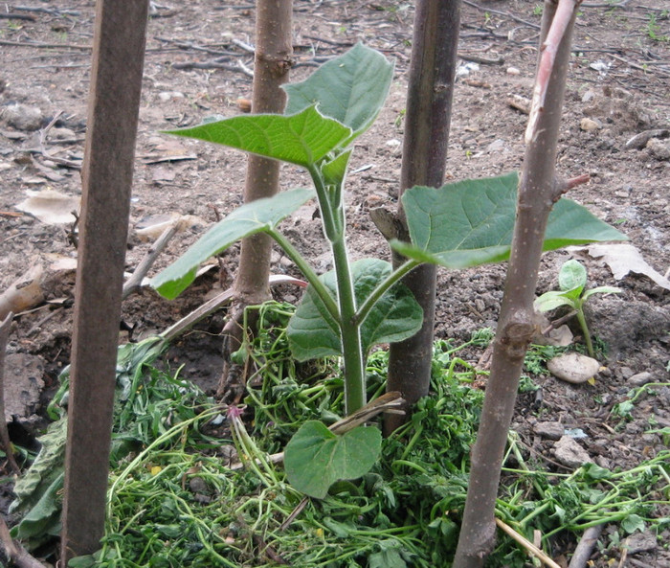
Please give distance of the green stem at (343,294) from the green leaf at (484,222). about 12.9 cm
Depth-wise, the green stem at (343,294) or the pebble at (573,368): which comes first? the green stem
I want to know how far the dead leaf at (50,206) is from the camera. about 142.1 cm
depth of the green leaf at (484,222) about 83.2 cm
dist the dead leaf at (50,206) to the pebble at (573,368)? about 73.5 cm
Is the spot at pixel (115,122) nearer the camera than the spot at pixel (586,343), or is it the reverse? the spot at pixel (115,122)
